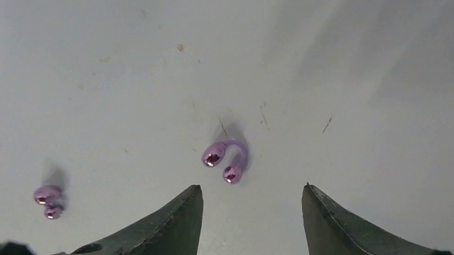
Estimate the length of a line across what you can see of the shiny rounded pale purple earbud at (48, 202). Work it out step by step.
Actual span ≈ 2.8 cm
Edges: (46, 185), (50, 218)
Span in the image = √((50 - 46)² + (218 - 185)²) = 33 px
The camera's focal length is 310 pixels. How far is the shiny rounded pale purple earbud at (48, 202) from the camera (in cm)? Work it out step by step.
Distance from the camera = focal length · actual span / span in the image = 310 · 2.8 / 33 = 26.3 cm
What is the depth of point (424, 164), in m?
0.177
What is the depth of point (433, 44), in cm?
16.0
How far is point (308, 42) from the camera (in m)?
0.175
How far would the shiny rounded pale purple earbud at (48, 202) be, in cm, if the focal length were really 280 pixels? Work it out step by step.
Distance from the camera = focal length · actual span / span in the image = 280 · 2.8 / 33 = 23.8 cm
